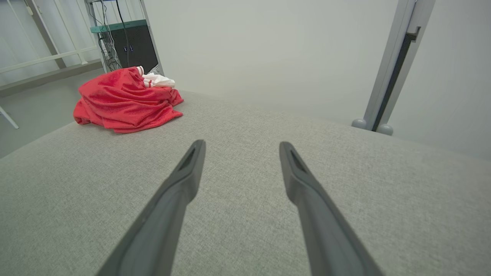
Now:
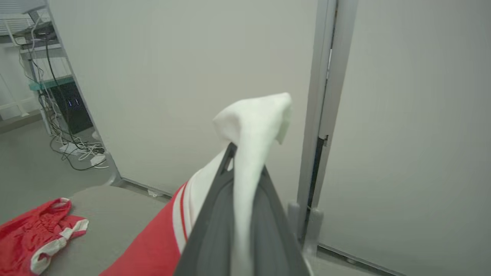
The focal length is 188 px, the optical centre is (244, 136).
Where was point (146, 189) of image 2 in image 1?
hidden
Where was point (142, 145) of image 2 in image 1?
[201, 66]
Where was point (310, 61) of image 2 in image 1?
out of view
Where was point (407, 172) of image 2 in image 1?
out of view
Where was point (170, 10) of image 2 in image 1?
out of view
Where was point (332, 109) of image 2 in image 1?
out of view
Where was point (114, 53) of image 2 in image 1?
out of view
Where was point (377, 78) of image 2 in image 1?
out of view
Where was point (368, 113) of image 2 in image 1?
out of view
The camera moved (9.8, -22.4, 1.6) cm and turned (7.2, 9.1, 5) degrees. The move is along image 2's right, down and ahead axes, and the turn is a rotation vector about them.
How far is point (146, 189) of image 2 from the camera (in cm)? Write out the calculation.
In image 1: hidden, so can't triangulate
Depth ~ 99.4 cm
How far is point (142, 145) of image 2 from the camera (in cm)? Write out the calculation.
In image 1: (201, 66)
Lens distortion: small
With the camera's turn undone = (201, 66) rotated by (-7.2, -9.1, -5) degrees = (165, 94)
Disparity in y = 94 - 145 = -51 px
Pixels from centre = 94 - 136 = -42 px
Depth = (focal length * move down - pixels from centre * move ahead) / disparity = (188 * (-22.4) - (-42) * 1.6) / (-51) = (-4211.2 - (-67.2)) / (-51) = -4144 / (-51) = 81.3 cm
